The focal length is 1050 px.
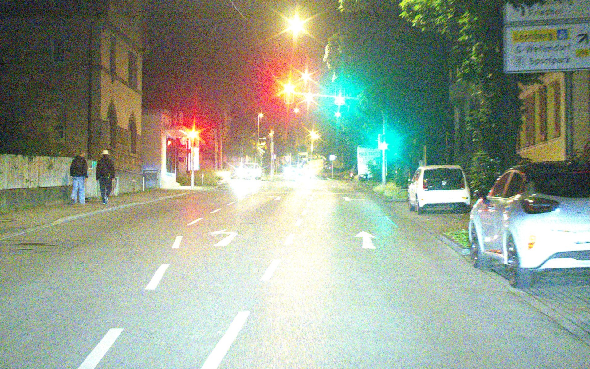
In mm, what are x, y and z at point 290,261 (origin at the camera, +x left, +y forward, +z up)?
(45, 16663, -1275)

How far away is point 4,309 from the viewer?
11004 millimetres

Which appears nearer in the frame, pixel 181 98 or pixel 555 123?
pixel 555 123

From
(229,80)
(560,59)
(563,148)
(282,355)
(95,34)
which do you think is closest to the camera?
(282,355)

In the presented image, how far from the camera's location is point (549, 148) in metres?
30.6

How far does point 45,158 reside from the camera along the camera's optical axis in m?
31.3

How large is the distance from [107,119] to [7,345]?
1291 inches

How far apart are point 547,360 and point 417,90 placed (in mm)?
37979

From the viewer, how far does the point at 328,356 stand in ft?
27.8

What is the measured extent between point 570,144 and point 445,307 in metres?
17.6

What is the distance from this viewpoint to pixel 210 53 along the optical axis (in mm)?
65788

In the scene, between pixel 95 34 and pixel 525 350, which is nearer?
pixel 525 350

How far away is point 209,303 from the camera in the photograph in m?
11.5

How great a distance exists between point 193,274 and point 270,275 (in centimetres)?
106

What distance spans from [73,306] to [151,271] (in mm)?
3632

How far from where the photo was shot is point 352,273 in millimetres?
14964

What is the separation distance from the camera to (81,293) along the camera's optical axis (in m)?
12.4

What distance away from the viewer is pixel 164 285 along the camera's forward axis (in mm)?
13133

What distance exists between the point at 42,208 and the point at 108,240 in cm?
1086

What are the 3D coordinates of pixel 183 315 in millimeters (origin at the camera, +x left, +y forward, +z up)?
(1104, 10656, -1359)

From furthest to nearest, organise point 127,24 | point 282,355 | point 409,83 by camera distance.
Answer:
point 409,83 > point 127,24 > point 282,355

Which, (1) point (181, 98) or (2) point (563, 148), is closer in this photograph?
(2) point (563, 148)

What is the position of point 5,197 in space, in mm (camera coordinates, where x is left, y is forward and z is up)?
(7483, 27443, -428)
